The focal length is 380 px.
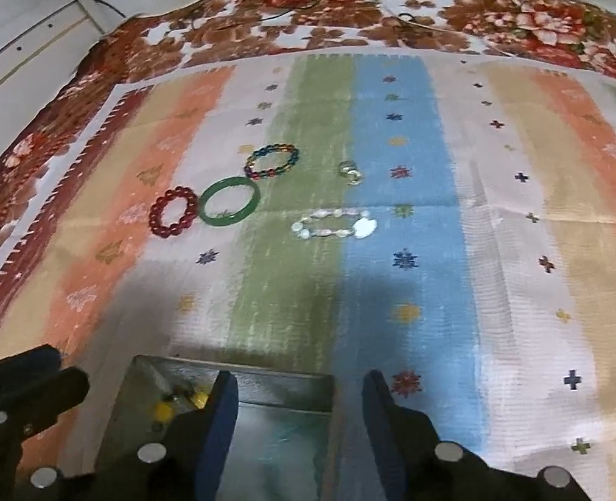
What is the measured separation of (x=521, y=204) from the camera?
34.9 cm

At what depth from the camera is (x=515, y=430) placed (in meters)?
0.216

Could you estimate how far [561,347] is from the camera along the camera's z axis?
0.812 ft

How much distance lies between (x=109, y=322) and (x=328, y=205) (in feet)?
0.825

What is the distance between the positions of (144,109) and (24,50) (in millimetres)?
624

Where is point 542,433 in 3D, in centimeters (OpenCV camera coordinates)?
(17.3, 12.8, 21.0)

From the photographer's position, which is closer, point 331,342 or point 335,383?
point 335,383

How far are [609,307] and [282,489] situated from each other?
0.321 m

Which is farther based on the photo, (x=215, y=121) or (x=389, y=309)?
(x=215, y=121)

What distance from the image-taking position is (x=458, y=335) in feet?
0.886

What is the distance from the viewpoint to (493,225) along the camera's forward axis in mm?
336

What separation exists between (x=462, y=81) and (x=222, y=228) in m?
0.447

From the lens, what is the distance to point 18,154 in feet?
2.082

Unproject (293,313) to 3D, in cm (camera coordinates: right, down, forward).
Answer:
(-1.2, 5.2, 30.8)

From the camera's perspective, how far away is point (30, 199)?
0.523m

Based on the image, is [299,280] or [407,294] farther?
[299,280]

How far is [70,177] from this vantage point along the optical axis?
0.533m

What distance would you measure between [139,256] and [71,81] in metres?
0.855

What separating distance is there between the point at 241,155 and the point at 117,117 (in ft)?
1.197

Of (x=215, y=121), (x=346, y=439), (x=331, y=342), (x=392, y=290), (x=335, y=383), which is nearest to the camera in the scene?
(x=335, y=383)

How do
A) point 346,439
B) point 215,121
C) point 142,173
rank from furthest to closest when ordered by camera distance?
1. point 215,121
2. point 142,173
3. point 346,439

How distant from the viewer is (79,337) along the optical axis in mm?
316

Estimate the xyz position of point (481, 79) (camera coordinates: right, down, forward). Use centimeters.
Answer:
(28.6, -29.1, 52.8)
